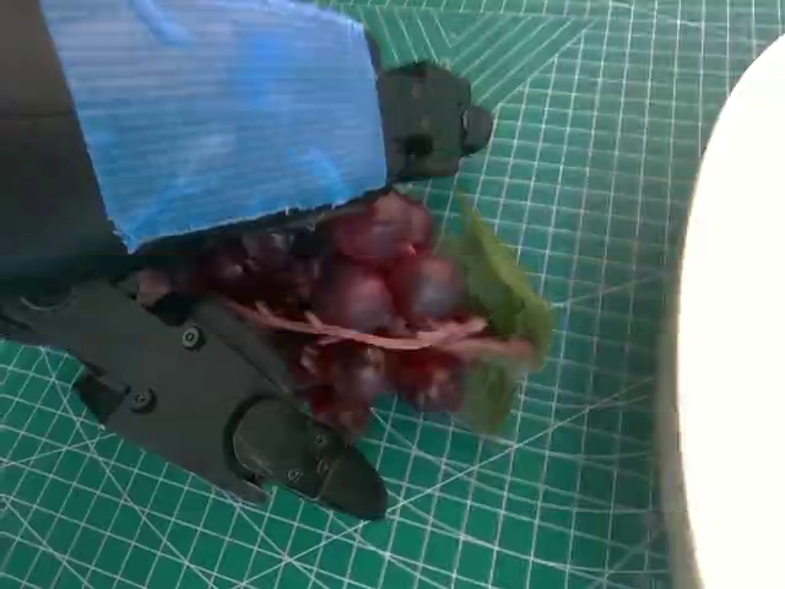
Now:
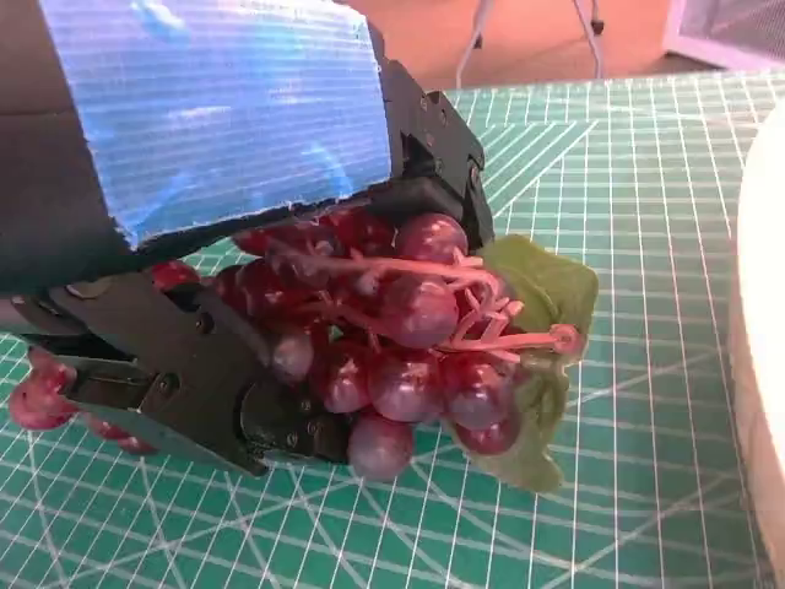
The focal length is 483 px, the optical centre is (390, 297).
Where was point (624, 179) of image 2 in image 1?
[612, 91]
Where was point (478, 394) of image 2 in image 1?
moved
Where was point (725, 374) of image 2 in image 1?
[664, 295]
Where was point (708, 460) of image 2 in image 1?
[635, 367]
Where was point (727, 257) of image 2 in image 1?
[689, 185]
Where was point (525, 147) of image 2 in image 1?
[519, 44]
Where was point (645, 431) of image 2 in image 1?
[589, 340]
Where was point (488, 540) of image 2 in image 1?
[450, 422]
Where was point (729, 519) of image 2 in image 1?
[640, 413]
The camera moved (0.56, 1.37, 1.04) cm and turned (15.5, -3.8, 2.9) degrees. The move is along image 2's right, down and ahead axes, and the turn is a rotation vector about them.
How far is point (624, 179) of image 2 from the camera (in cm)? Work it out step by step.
Match in image 1: (612, 91)
Lens distortion: small
With the camera's turn undone = (612, 91) rotated by (-15.5, 3.8, -2.9) degrees = (626, 218)
Shift in y = 218 − 179 = 39 px
Pixels from centre = 218 − 297 = -79 px
Depth = (focal length × move down − pixels from centre × move ahead) / shift = (483 × 1.37 − (-79) × 1.04) / 39 = (661.71 − (-82.16)) / 39 = 743.87 / 39 = 19.1 cm
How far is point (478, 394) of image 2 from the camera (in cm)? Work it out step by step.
Match in image 1: it moved, so can't triangulate
Depth by eye ≈ 10.1 cm
